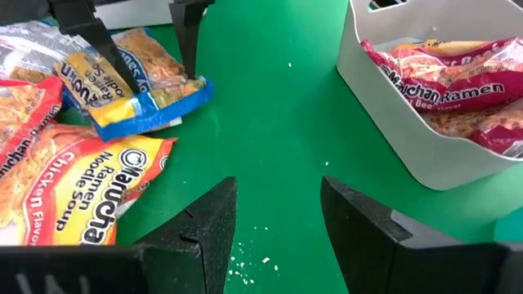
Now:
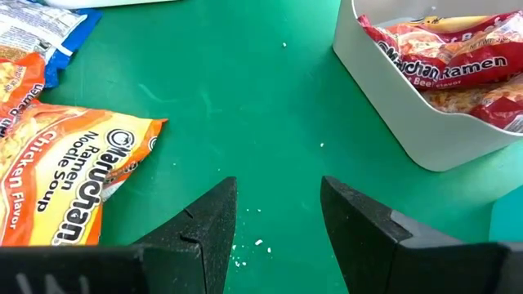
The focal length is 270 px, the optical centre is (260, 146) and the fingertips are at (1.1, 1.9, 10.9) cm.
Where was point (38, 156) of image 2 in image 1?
[57, 177]
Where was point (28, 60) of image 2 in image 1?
[47, 83]
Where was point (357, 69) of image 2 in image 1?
[360, 90]
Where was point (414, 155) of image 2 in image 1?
[417, 174]
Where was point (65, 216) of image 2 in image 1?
[83, 235]
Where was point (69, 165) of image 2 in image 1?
[86, 185]
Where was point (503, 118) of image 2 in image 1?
[501, 143]
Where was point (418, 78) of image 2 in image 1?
[420, 101]
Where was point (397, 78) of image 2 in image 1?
[399, 100]
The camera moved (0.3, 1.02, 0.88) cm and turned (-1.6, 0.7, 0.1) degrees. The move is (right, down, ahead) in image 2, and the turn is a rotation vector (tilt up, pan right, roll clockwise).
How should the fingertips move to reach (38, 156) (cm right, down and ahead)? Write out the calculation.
Match in image 1: (57, 177)
Lens distortion: small
Without the rotation = (57, 177) rotated by (1.6, -0.7, -0.1) degrees = (52, 170)
Shift in x = 52 - 38 = 14 px
Pixels from centre = 52 - 260 = -208 px
Depth = (focal length * move right - pixels from centre * move ahead) / shift = (270 * 0.3 - (-208) * 0.88) / 14 = (81 - (-183.04)) / 14 = 264.04 / 14 = 18.9 cm
Right of the camera: about -15.8 cm
Down from the camera: about 0.8 cm
Offset = (right, down, depth) - fingertips = (-15.8, 0.8, 18.9) - (1.1, 1.9, 10.9) = (-16.9, -1.1, 8.0) cm
Between the fingers? no
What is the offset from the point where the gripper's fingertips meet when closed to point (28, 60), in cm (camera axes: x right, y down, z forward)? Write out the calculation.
Match in image 1: (47, 83)
Lens distortion: small
Without the rotation = (47, 83) rotated by (1.6, -0.7, -0.1) degrees = (40, 75)
Shift in y = 75 - 60 = 15 px
Pixels from centre = 75 - 146 = -71 px
Depth = (focal length * move down - pixels from centre * move ahead) / shift = (270 * 1.02 - (-71) * 0.88) / 15 = (275.4 - (-62.48)) / 15 = 337.88 / 15 = 22.5 cm
Right of the camera: about -19.6 cm
Down from the camera: about -7.2 cm
Offset = (right, down, depth) - fingertips = (-19.6, -7.2, 22.5) - (1.1, 1.9, 10.9) = (-20.7, -9.1, 11.6) cm
Between the fingers? no
